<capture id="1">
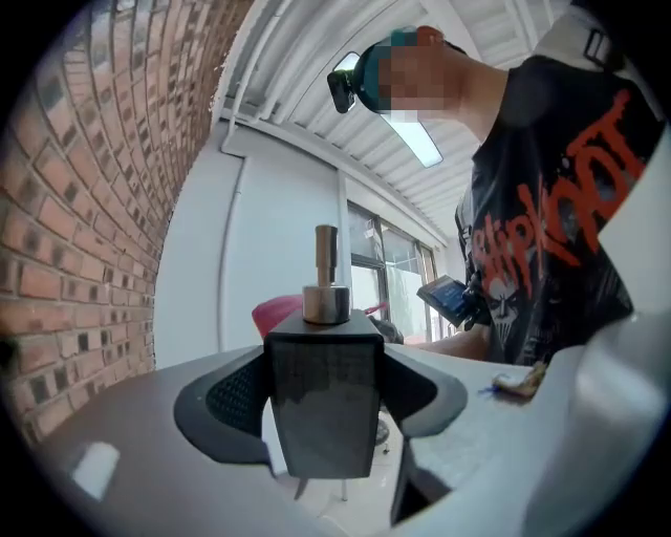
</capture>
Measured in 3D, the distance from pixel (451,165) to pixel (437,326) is 3.06 metres.
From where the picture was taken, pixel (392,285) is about 2.39 metres away.
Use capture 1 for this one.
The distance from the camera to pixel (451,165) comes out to 1.65 metres.
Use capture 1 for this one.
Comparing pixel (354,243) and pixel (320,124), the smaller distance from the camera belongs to pixel (320,124).
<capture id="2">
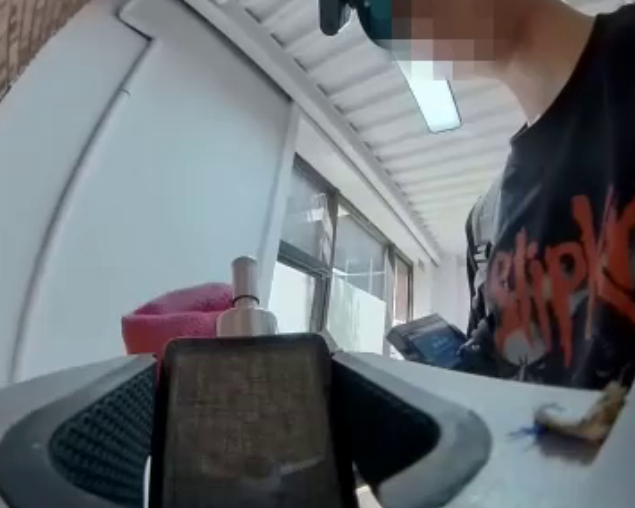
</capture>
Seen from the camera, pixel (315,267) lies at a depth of 2.24 metres.
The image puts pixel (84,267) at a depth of 0.69 metres.
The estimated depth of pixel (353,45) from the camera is 1.43 metres.
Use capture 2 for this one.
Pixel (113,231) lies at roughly 0.78 metres from the camera.
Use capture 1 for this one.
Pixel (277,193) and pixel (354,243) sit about 1.17 metres from each other.
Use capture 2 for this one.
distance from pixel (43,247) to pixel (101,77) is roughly 0.70 metres
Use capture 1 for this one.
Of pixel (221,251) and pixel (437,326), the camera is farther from pixel (437,326).
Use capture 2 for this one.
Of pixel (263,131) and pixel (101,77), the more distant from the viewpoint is pixel (263,131).
